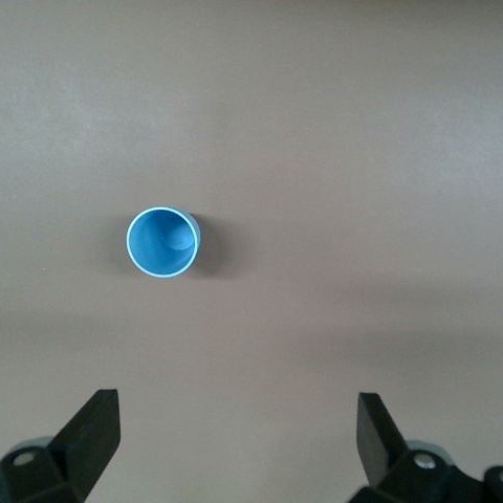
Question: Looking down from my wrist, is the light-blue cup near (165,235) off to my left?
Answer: Yes.

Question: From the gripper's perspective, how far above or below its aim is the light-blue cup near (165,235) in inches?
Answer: up 1.5

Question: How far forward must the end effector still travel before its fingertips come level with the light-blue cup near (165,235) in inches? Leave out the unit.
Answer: 15.5

